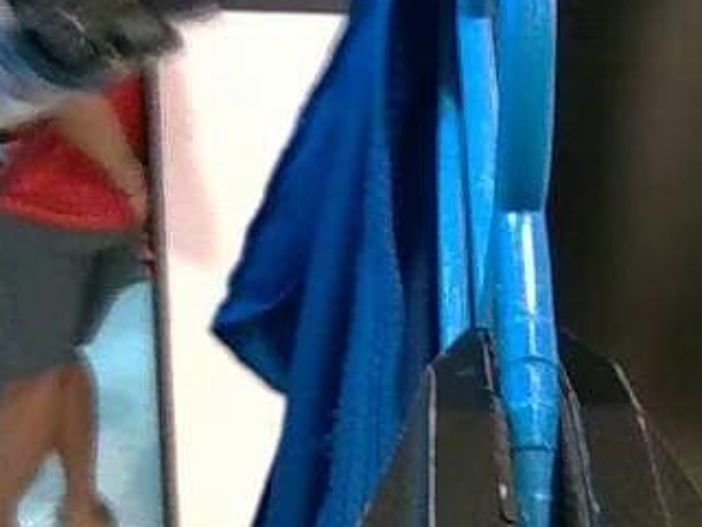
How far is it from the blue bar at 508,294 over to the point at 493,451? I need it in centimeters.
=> 1.8
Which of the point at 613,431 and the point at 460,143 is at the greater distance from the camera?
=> point at 460,143
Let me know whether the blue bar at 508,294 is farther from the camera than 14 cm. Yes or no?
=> No.
